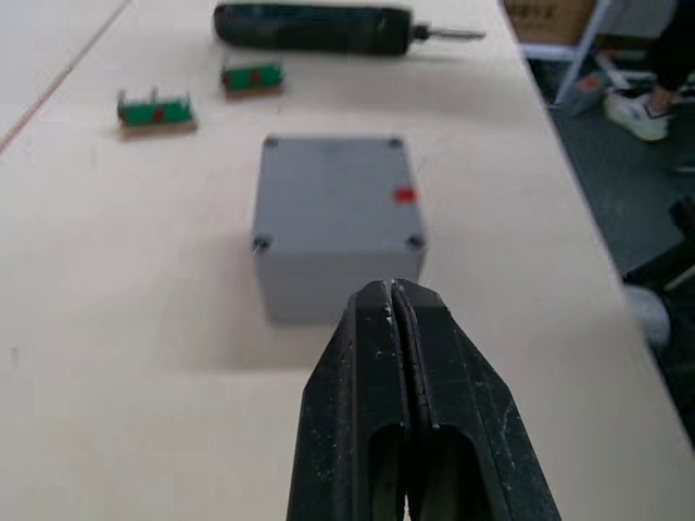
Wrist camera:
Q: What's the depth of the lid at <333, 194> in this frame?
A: approximately 0.190 metres
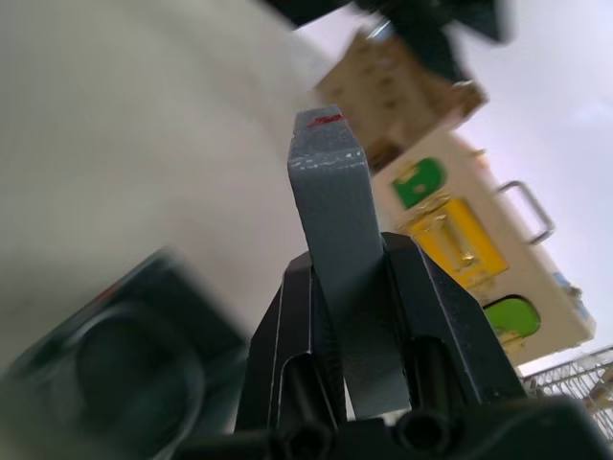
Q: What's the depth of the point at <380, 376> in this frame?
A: approximately 0.086 metres
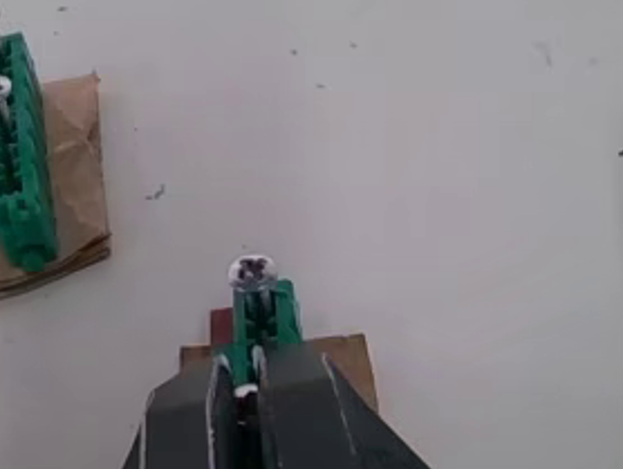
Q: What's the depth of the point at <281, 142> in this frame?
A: approximately 0.149 metres
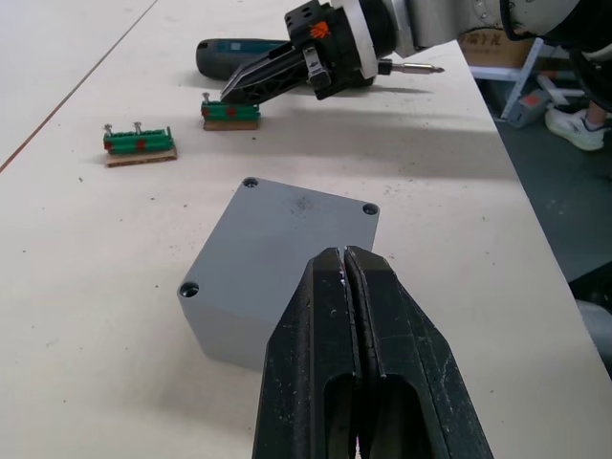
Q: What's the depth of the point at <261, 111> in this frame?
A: approximately 0.331 metres
